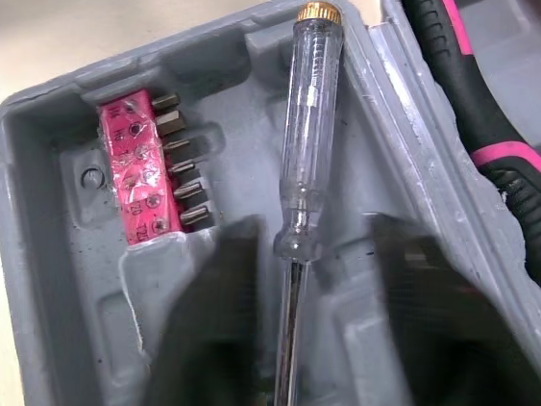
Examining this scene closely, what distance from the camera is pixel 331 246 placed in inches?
4.39

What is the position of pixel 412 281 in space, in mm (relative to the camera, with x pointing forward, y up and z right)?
(73, -15, 28)

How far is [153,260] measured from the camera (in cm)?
10.7

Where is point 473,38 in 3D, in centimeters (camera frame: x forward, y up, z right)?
(11.8, 5.4, 6.6)

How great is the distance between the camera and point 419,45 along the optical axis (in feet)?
0.368

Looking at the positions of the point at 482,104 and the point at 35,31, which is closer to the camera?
the point at 482,104

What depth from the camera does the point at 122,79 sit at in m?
0.116

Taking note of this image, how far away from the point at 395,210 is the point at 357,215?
0.011 m

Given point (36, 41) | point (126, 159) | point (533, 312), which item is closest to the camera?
point (533, 312)

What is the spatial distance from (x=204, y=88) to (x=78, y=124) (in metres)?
0.043

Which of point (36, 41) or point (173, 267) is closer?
point (173, 267)

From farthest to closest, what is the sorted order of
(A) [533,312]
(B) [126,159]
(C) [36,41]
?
(C) [36,41] → (B) [126,159] → (A) [533,312]

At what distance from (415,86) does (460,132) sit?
19 millimetres

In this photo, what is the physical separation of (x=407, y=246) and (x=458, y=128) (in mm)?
46

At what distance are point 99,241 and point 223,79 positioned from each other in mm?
66

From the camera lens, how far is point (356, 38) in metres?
0.110

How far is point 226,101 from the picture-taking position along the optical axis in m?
0.125

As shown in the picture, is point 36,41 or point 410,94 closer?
point 410,94

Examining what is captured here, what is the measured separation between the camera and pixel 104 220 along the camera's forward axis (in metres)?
0.125

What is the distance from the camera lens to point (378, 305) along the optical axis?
0.104 meters

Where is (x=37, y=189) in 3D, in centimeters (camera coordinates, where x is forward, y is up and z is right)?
(11.9, 0.4, -7.2)

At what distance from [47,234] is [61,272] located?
1.2 centimetres

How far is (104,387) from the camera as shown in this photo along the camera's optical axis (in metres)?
0.113
